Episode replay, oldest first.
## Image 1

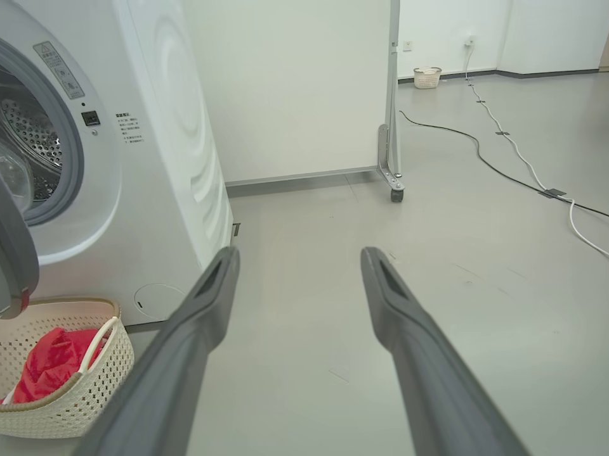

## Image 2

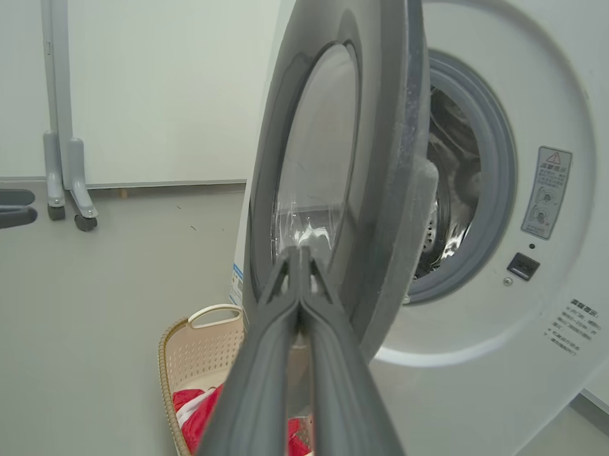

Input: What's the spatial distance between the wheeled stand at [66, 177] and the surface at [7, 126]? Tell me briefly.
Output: Approximately 20.6 cm.
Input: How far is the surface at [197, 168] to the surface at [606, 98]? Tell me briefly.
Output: Straight line: 106.7 cm.
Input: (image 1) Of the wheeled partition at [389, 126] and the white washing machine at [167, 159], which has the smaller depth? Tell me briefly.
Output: The white washing machine is nearer.
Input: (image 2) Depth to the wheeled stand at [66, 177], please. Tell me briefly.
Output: I'd estimate 90.4 cm.
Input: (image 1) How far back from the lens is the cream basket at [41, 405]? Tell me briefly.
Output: About 38.3 cm from the camera.
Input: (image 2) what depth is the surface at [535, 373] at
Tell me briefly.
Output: Estimated at 28.6 cm.
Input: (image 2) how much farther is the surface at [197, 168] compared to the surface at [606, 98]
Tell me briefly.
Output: Roughly 86.8 cm farther from the camera.
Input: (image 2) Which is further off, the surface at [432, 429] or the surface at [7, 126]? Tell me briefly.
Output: I think the surface at [7, 126].
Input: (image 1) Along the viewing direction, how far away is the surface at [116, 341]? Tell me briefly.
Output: Somewhere near 50.5 cm.
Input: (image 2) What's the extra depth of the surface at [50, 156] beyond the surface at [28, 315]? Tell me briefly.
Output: About 29.1 cm further away.
